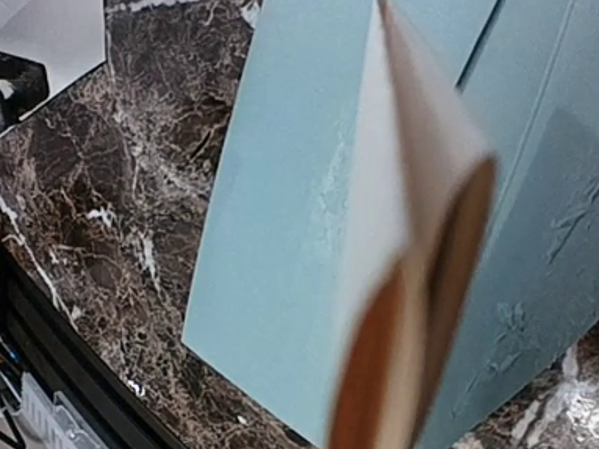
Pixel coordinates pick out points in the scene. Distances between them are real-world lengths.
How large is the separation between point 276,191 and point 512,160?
86 mm

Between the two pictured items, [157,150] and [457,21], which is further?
[157,150]

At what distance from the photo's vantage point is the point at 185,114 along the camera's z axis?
0.231m

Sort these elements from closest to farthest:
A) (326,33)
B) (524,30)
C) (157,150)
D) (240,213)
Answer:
1. (524,30)
2. (326,33)
3. (240,213)
4. (157,150)

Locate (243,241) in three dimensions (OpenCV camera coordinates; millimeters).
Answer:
(-22, 7, 209)

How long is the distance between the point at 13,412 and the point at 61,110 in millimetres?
265

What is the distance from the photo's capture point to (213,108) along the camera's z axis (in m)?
0.220

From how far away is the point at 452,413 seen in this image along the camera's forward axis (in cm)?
15.9

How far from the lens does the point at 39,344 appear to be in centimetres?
35.1

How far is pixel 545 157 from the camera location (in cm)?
13.8

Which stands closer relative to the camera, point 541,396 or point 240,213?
point 541,396

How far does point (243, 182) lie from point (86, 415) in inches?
8.40

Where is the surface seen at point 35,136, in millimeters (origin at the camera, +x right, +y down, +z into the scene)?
(-176, -61, 327)

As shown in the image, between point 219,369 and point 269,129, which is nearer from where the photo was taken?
point 269,129

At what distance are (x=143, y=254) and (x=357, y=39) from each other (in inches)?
5.90

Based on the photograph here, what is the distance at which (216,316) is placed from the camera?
22.2cm

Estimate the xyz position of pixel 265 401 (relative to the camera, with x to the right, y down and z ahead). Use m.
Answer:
(-0.015, 0.072, 0.211)

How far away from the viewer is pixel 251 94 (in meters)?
0.201

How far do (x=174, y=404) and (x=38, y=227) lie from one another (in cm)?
16.3

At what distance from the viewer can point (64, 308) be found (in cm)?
31.8

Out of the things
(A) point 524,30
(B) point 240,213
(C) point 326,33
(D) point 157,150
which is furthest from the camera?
(D) point 157,150

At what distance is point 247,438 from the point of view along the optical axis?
0.733 feet

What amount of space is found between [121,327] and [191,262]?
0.247 ft
